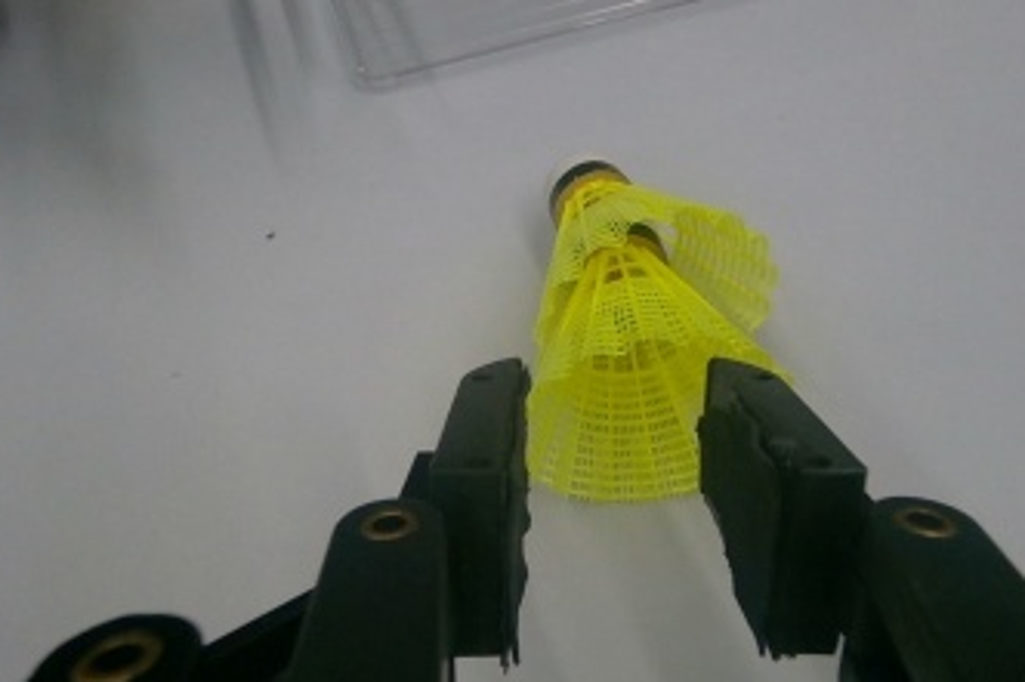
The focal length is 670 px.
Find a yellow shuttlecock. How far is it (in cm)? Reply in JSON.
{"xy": [662, 279], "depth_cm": 16.6}
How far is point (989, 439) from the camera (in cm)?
18.6
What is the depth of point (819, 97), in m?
0.253
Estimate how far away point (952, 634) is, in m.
0.055
